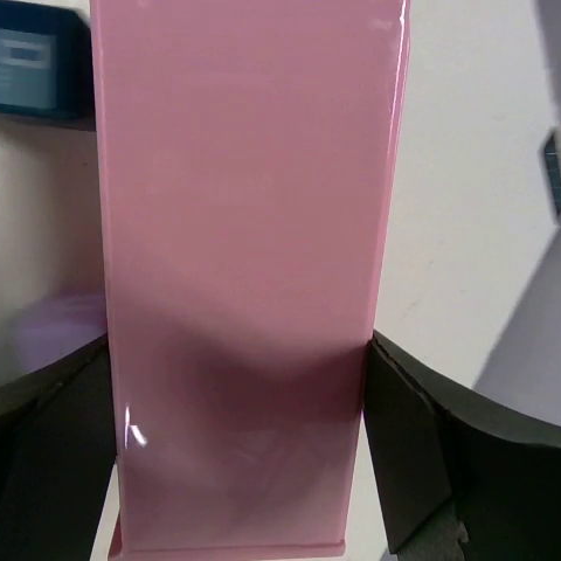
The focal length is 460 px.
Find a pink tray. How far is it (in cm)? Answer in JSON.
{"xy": [248, 111], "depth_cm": 10.1}
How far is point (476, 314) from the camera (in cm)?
41.6
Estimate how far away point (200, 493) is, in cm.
13.2
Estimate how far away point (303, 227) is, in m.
0.11
